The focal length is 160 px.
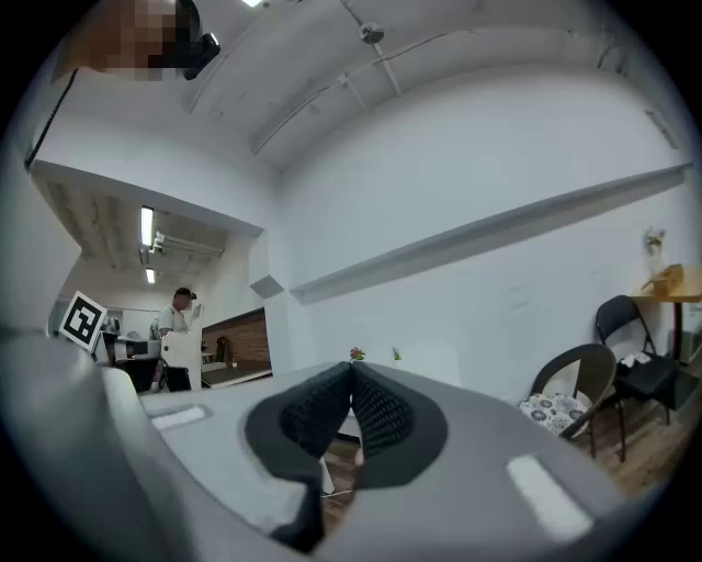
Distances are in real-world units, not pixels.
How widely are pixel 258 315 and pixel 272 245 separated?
113.4cm

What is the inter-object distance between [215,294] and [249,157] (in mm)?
2730

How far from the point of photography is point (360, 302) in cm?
128.3

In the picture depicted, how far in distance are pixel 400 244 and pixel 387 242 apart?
0.090 metres

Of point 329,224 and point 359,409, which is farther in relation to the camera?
point 329,224

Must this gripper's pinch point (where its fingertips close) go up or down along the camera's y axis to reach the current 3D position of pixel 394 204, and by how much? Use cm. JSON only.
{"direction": "up", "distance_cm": 56.1}

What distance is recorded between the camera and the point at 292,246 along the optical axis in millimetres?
1547

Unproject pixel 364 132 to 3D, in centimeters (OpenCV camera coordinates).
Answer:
(11.7, -141.8, 128.7)

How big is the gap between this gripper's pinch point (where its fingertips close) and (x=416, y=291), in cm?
106.9

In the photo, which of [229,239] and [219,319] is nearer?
[219,319]

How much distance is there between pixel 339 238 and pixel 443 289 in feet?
2.717

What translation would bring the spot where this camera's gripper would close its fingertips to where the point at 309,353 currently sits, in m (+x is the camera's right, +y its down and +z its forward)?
(-0.399, 0.657, 1.364)

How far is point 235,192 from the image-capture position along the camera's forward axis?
52.45 inches

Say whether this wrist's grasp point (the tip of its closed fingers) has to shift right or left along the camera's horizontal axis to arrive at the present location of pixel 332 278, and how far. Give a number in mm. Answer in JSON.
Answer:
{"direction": "left", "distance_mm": 160}

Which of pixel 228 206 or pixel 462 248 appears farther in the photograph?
pixel 228 206

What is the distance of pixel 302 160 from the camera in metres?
1.729

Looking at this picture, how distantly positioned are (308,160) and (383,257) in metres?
1.520

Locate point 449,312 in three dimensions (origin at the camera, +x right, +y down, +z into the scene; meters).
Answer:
(0.611, 0.209, 0.953)

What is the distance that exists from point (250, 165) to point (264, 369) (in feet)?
7.886

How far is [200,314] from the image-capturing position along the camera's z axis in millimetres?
3545

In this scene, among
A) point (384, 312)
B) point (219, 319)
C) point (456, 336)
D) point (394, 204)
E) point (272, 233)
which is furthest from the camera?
point (219, 319)

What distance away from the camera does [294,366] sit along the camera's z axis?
1308 millimetres

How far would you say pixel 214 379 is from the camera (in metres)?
1.226

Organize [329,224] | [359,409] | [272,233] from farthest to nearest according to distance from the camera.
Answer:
[272,233]
[329,224]
[359,409]

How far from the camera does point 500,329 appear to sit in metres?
0.774

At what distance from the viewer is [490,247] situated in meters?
0.862

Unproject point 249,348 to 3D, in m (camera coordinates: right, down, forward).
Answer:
(-1.546, 1.039, 2.148)
